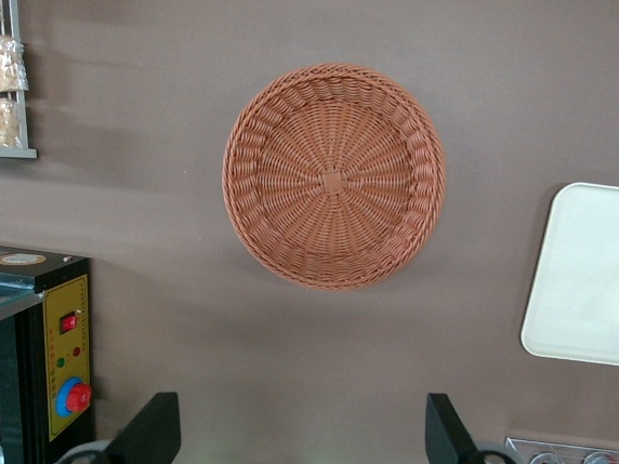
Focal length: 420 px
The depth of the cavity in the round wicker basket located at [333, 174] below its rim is 1.8 inches.
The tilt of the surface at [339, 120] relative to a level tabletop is 1 deg.
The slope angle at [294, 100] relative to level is 59 deg.
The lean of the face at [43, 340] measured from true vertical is 9 deg.
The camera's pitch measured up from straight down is 11 deg.
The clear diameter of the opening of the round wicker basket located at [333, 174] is 10.8 inches.
